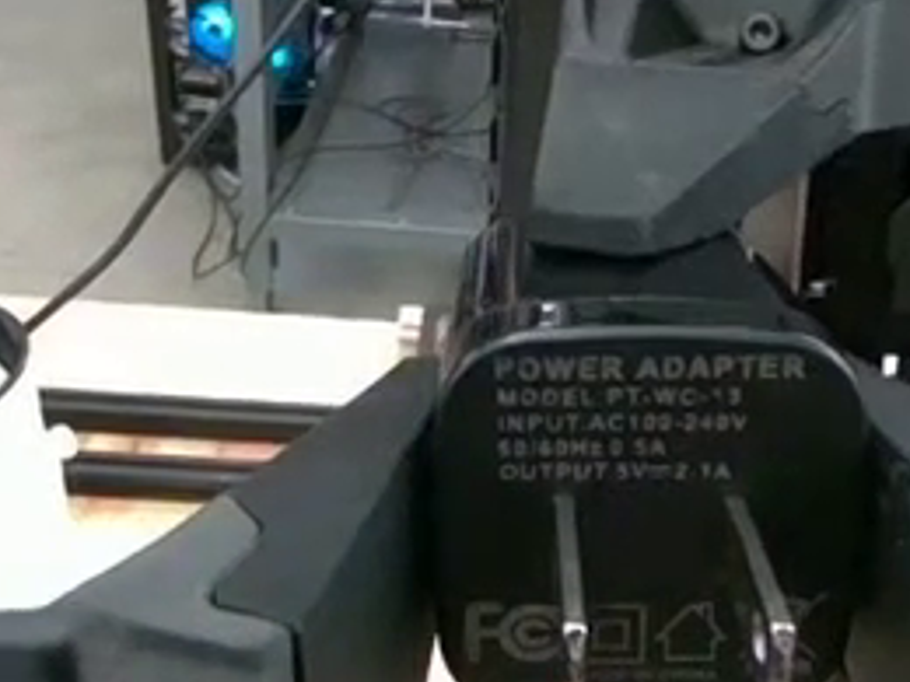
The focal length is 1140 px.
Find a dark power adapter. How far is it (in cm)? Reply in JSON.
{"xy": [652, 491], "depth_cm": 8.5}
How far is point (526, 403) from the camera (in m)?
0.083
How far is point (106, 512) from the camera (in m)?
0.670
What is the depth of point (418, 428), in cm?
8.9
